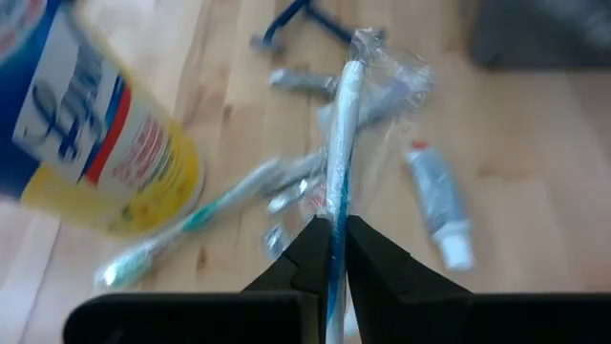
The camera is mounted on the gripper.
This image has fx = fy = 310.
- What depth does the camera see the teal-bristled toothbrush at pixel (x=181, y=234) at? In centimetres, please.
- It's roughly 25.2 cm from the lens.
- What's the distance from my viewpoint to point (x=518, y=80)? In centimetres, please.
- Maybe 26.7 cm.
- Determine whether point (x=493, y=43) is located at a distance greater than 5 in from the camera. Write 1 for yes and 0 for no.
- 1
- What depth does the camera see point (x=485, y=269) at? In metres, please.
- 0.206 m from the camera.
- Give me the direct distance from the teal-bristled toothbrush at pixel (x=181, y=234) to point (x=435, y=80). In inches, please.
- Roughly 10.3 in in a straight line.
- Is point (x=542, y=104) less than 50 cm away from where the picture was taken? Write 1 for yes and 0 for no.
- 1
